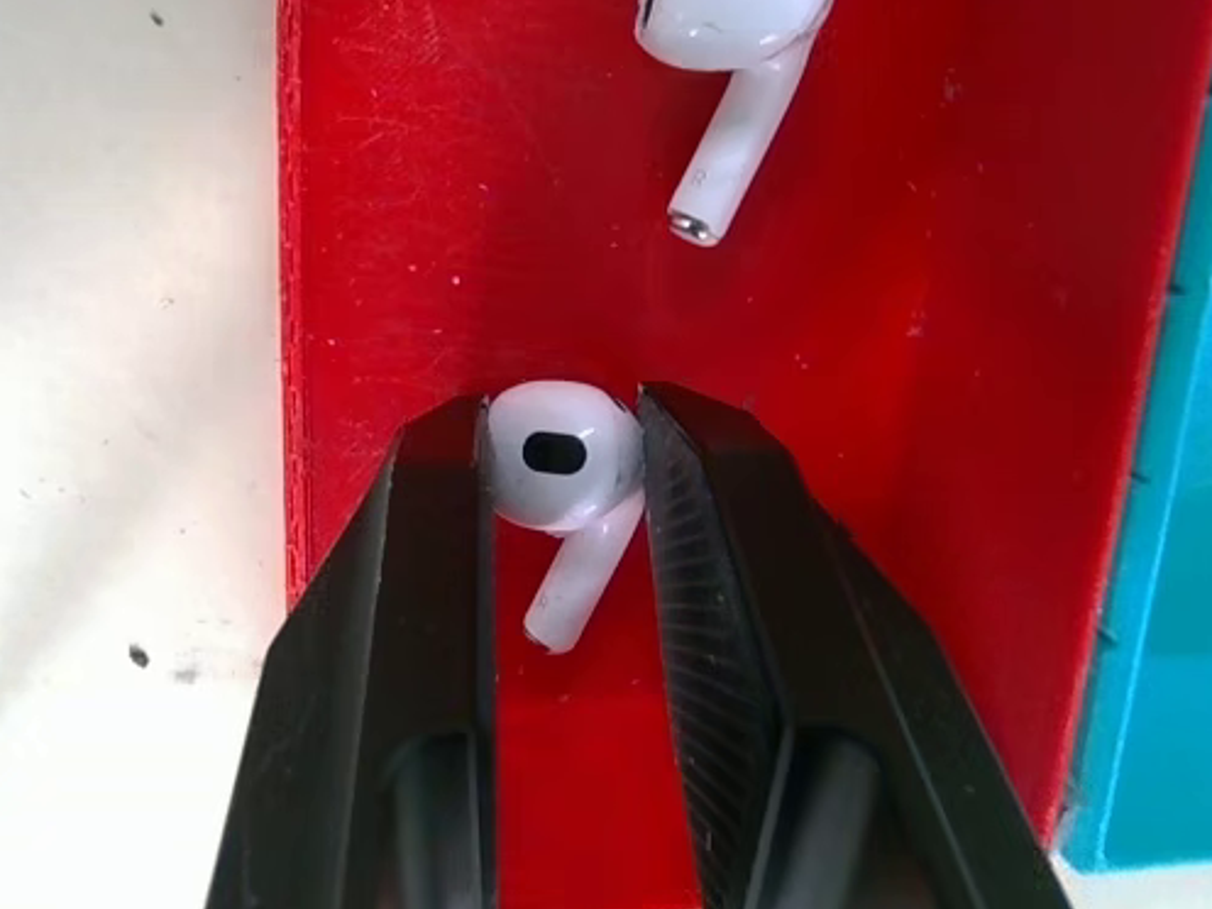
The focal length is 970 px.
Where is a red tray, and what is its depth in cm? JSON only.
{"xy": [929, 294], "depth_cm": 11.0}
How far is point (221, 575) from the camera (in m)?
0.12
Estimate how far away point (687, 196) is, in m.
0.10
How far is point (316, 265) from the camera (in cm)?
10.5
